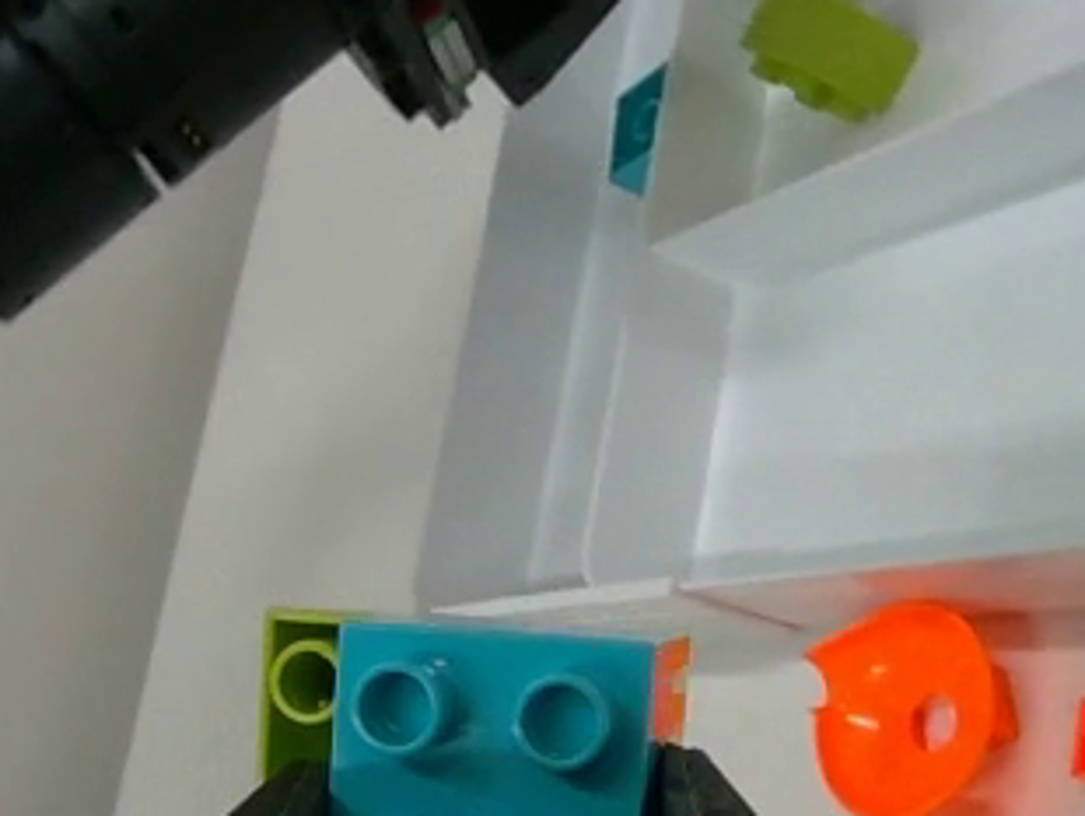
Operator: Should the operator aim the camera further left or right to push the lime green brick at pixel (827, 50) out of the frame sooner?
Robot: Left
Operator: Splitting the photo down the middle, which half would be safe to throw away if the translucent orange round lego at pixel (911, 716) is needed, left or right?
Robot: Left
